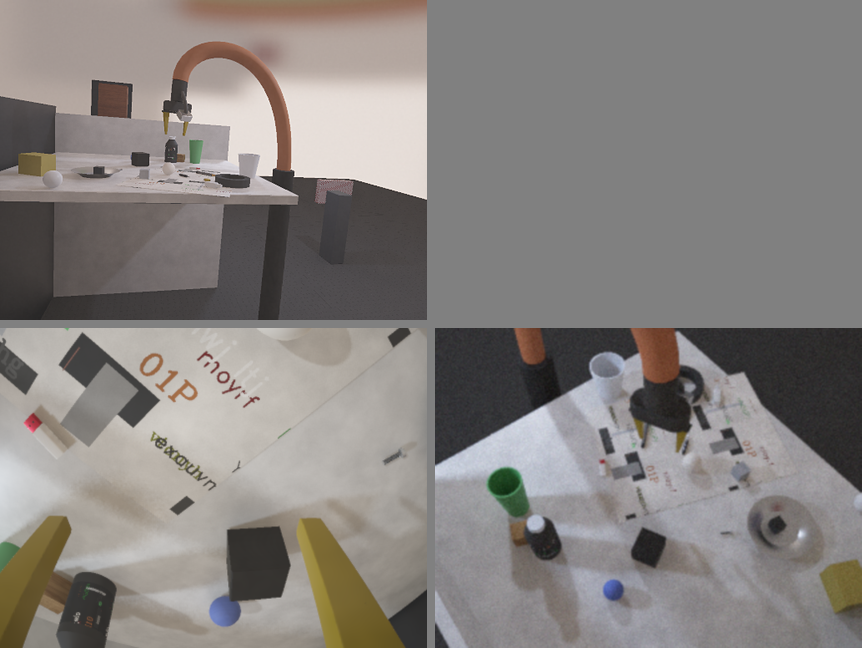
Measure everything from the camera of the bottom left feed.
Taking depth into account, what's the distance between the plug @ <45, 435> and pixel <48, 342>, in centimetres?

It's about 7 cm.

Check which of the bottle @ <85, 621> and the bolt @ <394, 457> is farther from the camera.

The bottle is farther.

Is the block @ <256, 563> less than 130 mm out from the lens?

no

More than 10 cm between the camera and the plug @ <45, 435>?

yes

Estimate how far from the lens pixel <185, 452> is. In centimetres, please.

Looks like 22 cm.

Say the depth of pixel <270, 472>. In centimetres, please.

Close to 24 cm.

